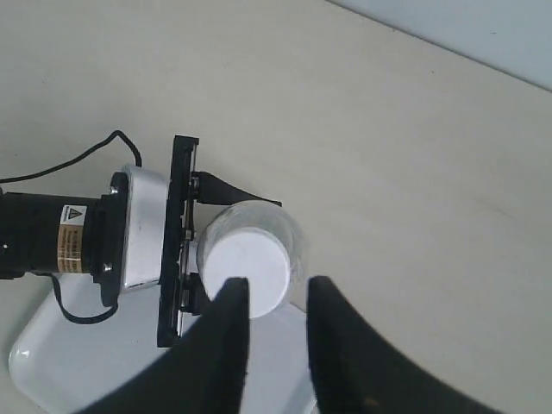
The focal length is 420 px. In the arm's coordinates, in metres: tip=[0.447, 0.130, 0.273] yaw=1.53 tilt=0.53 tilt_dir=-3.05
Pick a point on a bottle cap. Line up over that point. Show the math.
Bottle cap: pixel (247, 267)
Spot straight below the gripper: (286, 296)
Error right in the picture ~ -0.017 m
Error up in the picture ~ 0.011 m
Picture right, in the arm's axes = (cos(yaw), sin(yaw)) = (cos(1.53), sin(1.53)) = (0.041, 0.999)
Picture up, in the arm's axes = (-sin(yaw), cos(yaw)) = (-0.999, 0.041)
Move = error right * picture right + error up * picture up = -0.017 * (0.041, 0.999) + 0.011 * (-0.999, 0.041) = (-0.012, -0.017) m
Target = tip + move = (0.447, 0.130) + (-0.012, -0.017) = (0.435, 0.113) m
Length of the move = sqrt((-0.012)**2 + (-0.017)**2) = 0.021 m
Lined up before moving (within 0.02 m)? 0.021 >= 0.02, so no
